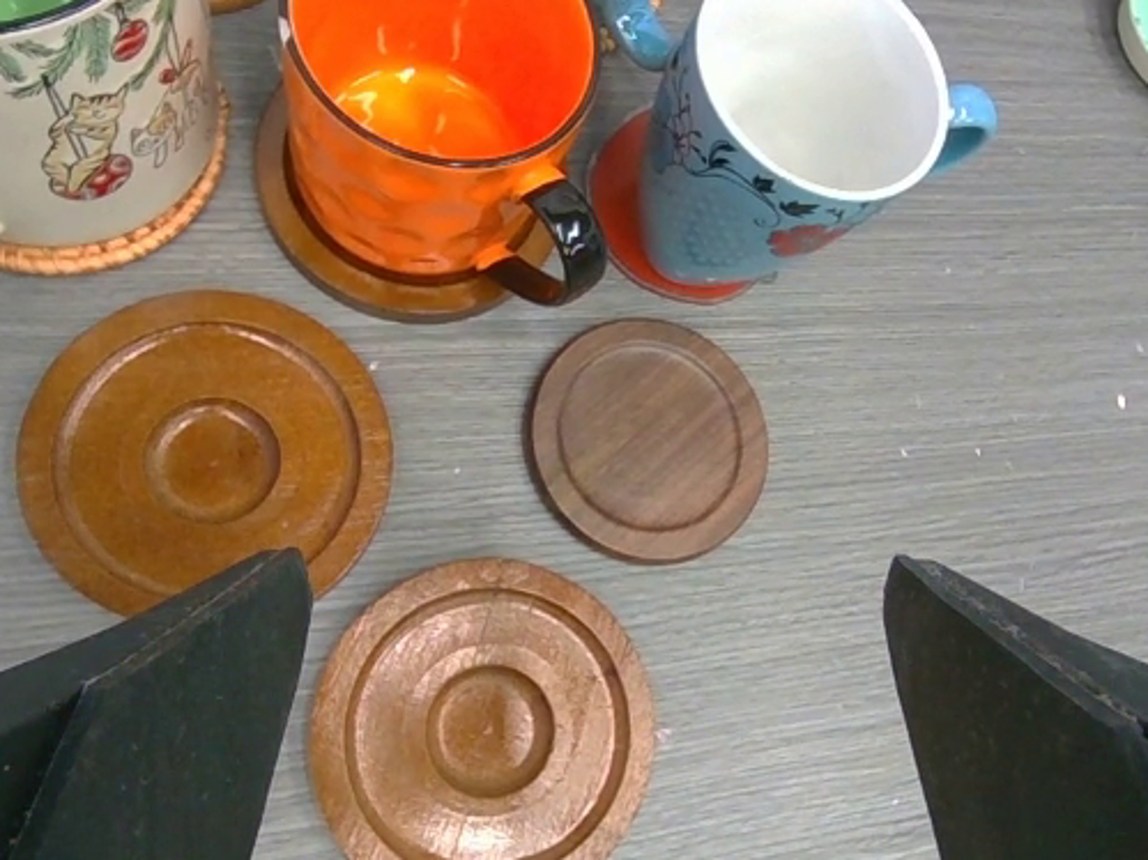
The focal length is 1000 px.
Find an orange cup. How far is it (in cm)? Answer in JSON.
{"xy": [438, 37], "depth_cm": 32.9}
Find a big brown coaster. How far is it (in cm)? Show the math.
Location: (479, 732)
Edge pixels: (325, 816), (638, 660)
Span in the image = sqrt((638 - 325)**2 + (816 - 660)**2) = 350 px
True span ~ 10.7 cm
Distance from the camera = focal length * true span / span in the image = 1000 * 10.7 / 350 = 30.6 cm
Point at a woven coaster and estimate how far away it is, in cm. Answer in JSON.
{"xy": [93, 256], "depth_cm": 31.5}
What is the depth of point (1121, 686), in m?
0.09
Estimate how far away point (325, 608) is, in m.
0.31
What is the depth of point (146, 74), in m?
0.25
